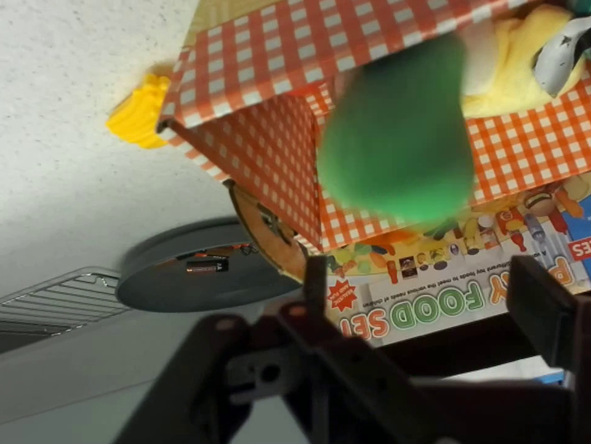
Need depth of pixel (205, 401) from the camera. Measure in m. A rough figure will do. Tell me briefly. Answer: It's about 0.09 metres away.
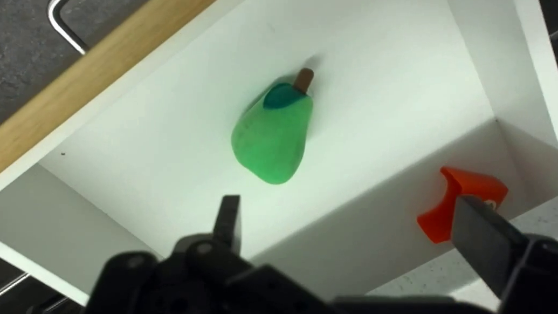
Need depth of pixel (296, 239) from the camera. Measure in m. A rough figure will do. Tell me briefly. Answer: It's about 0.45 metres away.
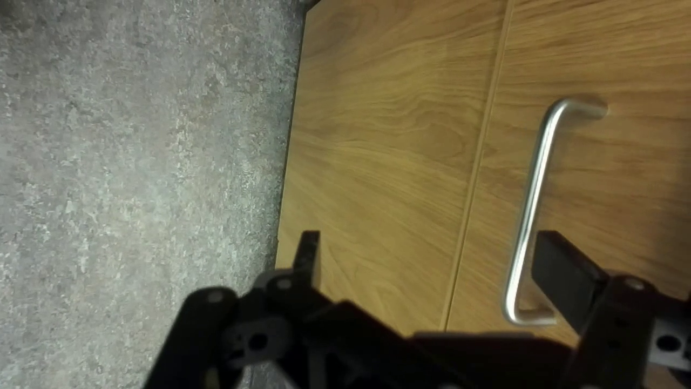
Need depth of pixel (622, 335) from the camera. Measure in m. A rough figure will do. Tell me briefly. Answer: It's about 0.09 metres away.
